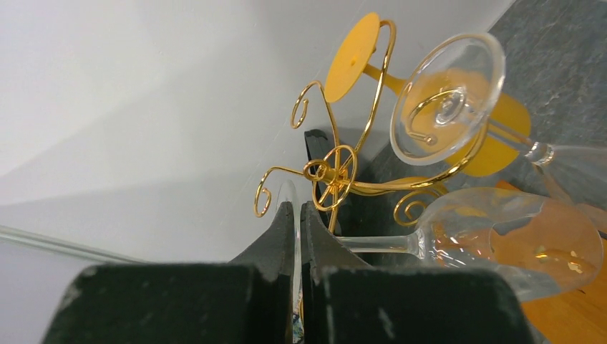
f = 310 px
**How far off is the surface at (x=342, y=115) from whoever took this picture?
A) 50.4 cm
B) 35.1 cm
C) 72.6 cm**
C) 72.6 cm

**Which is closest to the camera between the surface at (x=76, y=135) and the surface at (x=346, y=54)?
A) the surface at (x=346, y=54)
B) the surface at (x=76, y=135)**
A) the surface at (x=346, y=54)

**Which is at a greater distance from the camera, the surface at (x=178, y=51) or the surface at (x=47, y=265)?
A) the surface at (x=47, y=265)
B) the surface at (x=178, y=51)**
A) the surface at (x=47, y=265)

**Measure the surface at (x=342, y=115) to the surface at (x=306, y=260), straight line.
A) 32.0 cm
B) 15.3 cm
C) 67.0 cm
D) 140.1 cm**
C) 67.0 cm

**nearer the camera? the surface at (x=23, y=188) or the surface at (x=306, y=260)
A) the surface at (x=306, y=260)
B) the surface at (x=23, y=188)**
A) the surface at (x=306, y=260)

